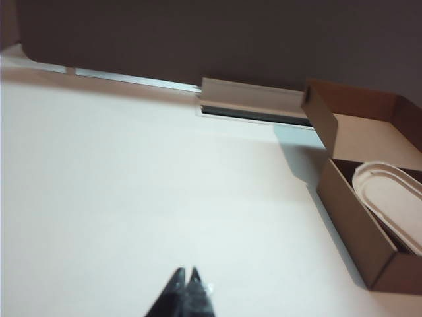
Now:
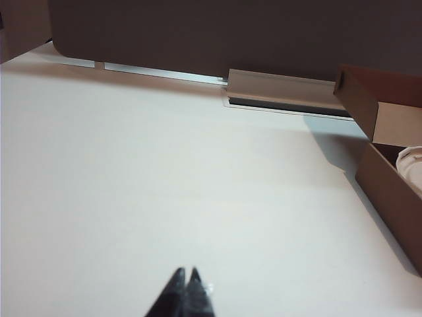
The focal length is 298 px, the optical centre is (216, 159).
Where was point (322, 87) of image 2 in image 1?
[291, 97]
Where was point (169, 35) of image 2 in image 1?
[142, 43]
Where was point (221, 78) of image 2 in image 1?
[195, 86]
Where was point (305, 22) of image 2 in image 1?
[275, 34]
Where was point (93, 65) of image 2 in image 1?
[64, 71]
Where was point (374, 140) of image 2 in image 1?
[333, 156]
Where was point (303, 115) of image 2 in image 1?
[273, 125]
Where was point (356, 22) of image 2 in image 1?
[323, 36]
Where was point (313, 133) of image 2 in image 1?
[281, 144]
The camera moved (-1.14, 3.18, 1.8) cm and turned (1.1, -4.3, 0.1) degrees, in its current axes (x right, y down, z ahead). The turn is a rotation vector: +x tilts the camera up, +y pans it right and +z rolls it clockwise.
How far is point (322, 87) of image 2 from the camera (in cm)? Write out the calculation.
Match in image 1: (291, 97)
Lens distortion: small
Without the rotation = (291, 97) rotated by (-1.1, 4.3, -0.1) degrees = (315, 101)
Shift in y = 101 - 87 = 14 px
Pixels from centre = 101 - 159 = -58 px
Depth = (focal length * move down - pixels from centre * move ahead) / shift = (298 * 3.18 - (-58) * 1.8) / 14 = (947.64 - (-104.4)) / 14 = 1052.04 / 14 = 75.1 cm
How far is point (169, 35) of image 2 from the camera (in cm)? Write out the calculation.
Match in image 1: (142, 43)
Lens distortion: small
Without the rotation = (142, 43) rotated by (-1.1, 4.3, -0.1) degrees = (166, 51)
Shift in y = 51 - 35 = 16 px
Pixels from centre = 51 - 159 = -108 px
Depth = (focal length * move down - pixels from centre * move ahead) / shift = (298 * 3.18 - (-108) * 1.8) / 16 = (947.64 - (-194.4)) / 16 = 1142.04 / 16 = 71.4 cm
